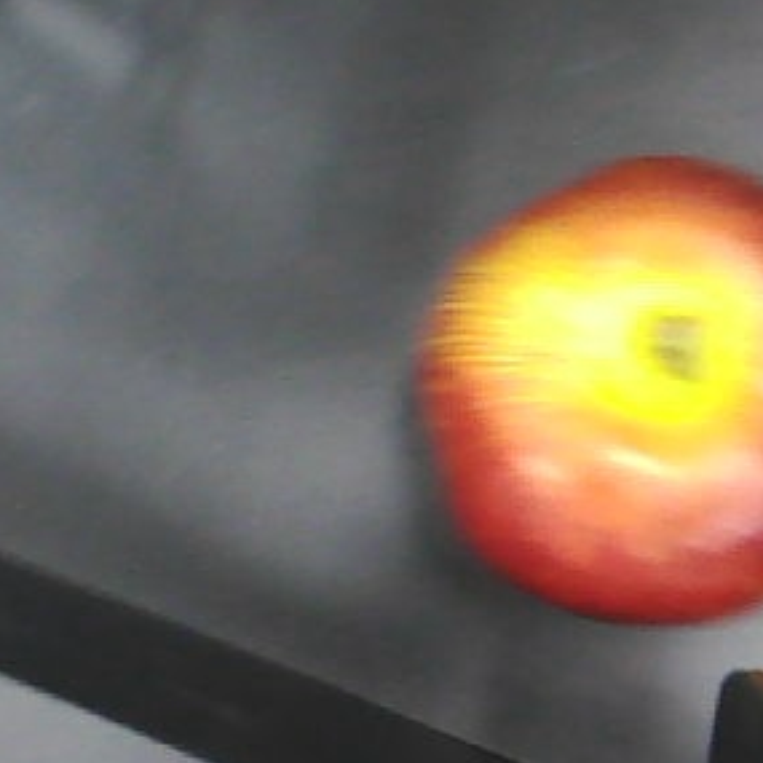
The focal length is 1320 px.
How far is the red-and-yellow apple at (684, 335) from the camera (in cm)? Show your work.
True size ≈ 7.1 cm
Endpoints: (552, 600), (759, 186)
Apparent size = √((759 - 552)² + (600 - 186)²) = 463 px
Depth = focal length × true size / apparent size = 1320 × 7.1 / 463 = 20.2 cm
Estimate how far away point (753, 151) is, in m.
0.245
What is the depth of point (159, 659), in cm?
25.0
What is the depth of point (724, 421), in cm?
19.4
